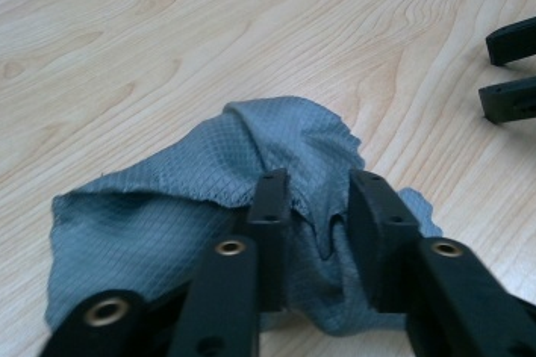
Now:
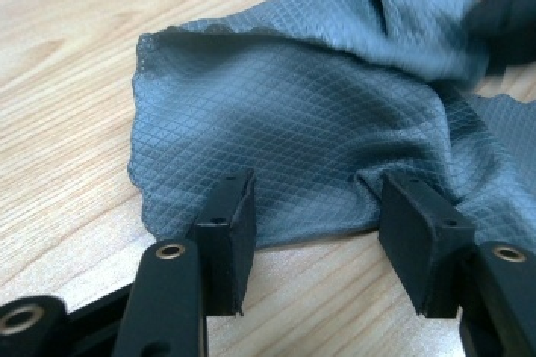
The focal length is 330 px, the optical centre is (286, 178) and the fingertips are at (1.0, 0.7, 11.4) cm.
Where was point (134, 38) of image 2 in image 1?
[61, 153]
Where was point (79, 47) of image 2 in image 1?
[7, 167]
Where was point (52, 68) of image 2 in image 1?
out of view
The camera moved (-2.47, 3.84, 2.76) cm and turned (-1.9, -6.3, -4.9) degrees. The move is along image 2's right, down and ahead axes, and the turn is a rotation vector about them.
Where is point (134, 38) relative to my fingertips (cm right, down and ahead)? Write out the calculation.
In image 1: (61, 153)
Lens distortion: small
With the camera's turn undone = (61, 153) rotated by (1.9, 6.3, 4.9) degrees = (113, 127)
Parallax in y = 127 - 38 = 89 px
Pixels from centre = 127 - 178 = -51 px
Depth = (focal length * move down - pixels from centre * move ahead) / parallax = (330 * 3.84 - (-51) * 2.76) / 89 = (1267.2 - (-140.76)) / 89 = 1407.96 / 89 = 15.8 cm
Right of the camera: about -7.4 cm
Down from the camera: about -6.8 cm
Offset = (right, down, depth) - fingertips = (-7.4, -6.8, 15.8) - (1.0, 0.7, 11.4) = (-8.4, -7.5, 4.4) cm
Between the fingers? no
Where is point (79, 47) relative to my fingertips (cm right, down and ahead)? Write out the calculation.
In image 1: (7, 167)
Lens distortion: small
With the camera's turn undone = (7, 167) rotated by (1.9, 6.3, 4.9) degrees = (66, 137)
Parallax in y = 137 - 47 = 90 px
Pixels from centre = 137 - 178 = -41 px
Depth = (focal length * move down - pixels from centre * move ahead) / parallax = (330 * 3.84 - (-41) * 2.76) / 90 = (1267.2 - (-113.16)) / 90 = 1380.36 / 90 = 15.3 cm
Right of the camera: about -9.7 cm
Down from the camera: about -6.2 cm
Offset = (right, down, depth) - fingertips = (-9.7, -6.2, 15.3) - (1.0, 0.7, 11.4) = (-10.7, -6.9, 3.9) cm
Between the fingers? no
